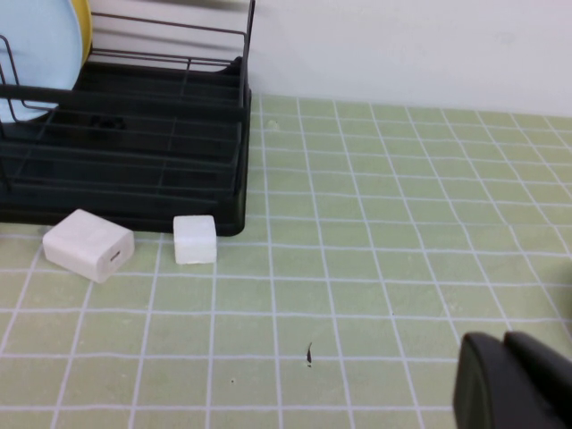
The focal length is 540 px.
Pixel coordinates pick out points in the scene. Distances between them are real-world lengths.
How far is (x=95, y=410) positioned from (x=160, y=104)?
223 mm

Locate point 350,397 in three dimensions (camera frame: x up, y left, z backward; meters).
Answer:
(-0.121, -0.047, -0.384)

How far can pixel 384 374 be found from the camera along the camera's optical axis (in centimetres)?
40.1

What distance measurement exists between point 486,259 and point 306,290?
0.180 metres

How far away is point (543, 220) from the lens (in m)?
0.557

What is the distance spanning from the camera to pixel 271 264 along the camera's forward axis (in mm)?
460

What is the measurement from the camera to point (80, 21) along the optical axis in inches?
21.38

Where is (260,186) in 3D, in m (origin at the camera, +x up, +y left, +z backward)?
(0.039, 0.023, -0.529)

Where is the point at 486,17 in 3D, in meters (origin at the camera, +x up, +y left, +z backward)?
(0.250, -0.242, -0.654)

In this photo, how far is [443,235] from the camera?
0.518 meters

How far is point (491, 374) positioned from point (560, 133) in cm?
67.9

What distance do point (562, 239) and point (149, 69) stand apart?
484mm

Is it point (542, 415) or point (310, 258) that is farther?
point (310, 258)

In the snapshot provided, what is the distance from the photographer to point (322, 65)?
0.679 metres

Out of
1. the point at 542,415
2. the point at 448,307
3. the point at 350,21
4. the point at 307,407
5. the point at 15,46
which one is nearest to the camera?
the point at 542,415

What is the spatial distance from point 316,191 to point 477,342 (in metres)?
0.431

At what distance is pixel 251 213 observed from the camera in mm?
500

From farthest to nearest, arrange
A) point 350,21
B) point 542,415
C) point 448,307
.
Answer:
1. point 350,21
2. point 448,307
3. point 542,415

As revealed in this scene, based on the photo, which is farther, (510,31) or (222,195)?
(510,31)

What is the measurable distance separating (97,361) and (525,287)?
0.363m

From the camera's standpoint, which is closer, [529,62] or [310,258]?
[310,258]

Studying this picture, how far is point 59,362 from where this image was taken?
0.370m

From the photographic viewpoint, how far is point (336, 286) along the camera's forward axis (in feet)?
1.487
